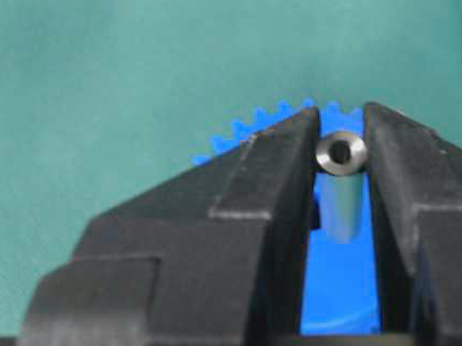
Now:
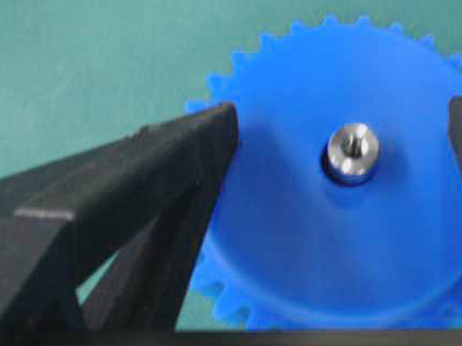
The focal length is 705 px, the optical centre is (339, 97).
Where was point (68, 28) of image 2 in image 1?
[104, 87]
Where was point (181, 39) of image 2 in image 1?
[192, 103]
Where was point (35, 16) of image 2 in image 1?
[78, 75]
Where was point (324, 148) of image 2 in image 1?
moved
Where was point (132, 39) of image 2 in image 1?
[154, 100]
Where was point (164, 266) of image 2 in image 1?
on the gripper
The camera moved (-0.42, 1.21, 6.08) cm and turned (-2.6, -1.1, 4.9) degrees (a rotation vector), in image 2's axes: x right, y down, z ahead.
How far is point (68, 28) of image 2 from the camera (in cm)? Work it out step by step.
Match in image 1: (104, 87)
Lens distortion: small
Without the rotation = (104, 87) rotated by (2.6, 1.1, -4.9) degrees = (117, 75)
Disparity in x = 117 - 68 = 49 px
Pixels from centre = 117 - 339 = -222 px
Depth = (focal length × move right - pixels from centre × move ahead) / disparity = (705 × (-0.42) - (-222) × 6.08) / 49 = (-296.1 - (-1349.76)) / 49 = 1053.66 / 49 = 21.5 cm
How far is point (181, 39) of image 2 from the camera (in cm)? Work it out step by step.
Match in image 1: (192, 103)
Lens distortion: small
Without the rotation = (192, 103) rotated by (2.6, 1.1, -4.9) degrees = (206, 83)
Disparity in y = 83 - 39 = 44 px
Pixels from centre = 83 - 97 = -14 px
Depth = (focal length × move down - pixels from centre × move ahead) / disparity = (705 × 1.21 - (-14) × 6.08) / 44 = (853.05 - (-85.12)) / 44 = 938.17 / 44 = 21.3 cm
